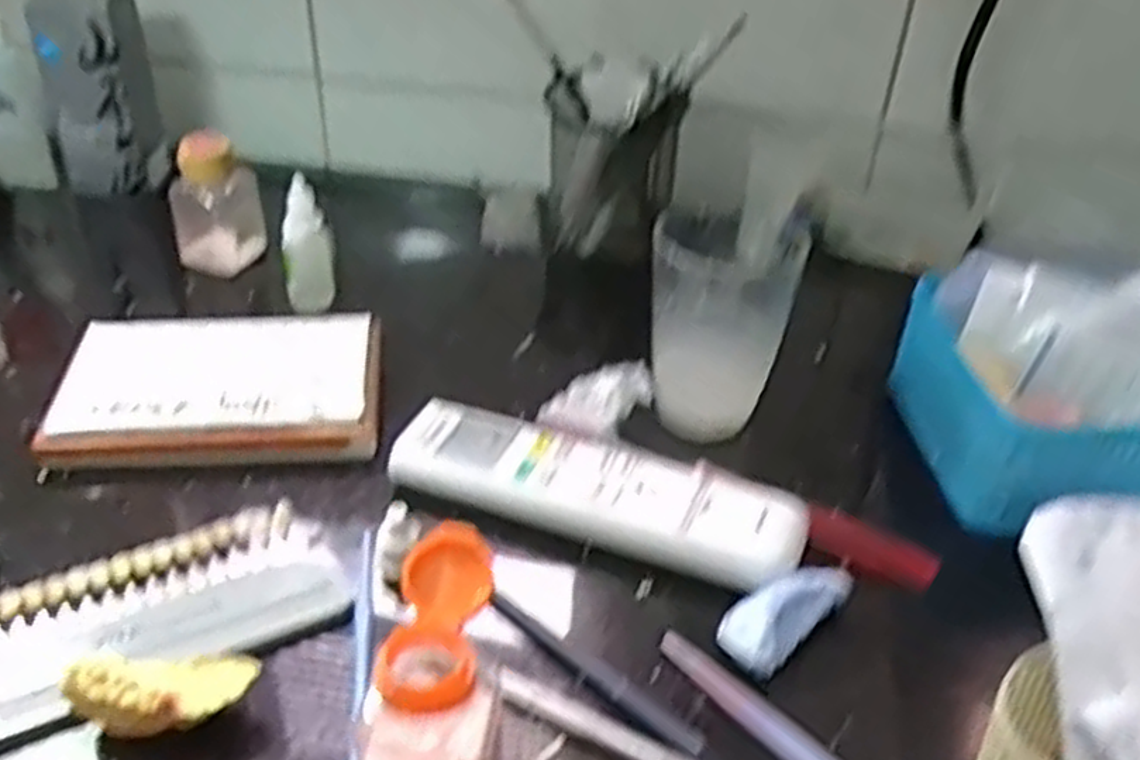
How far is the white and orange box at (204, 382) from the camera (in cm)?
50.8
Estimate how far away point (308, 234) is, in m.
0.556
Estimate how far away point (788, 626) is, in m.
0.383
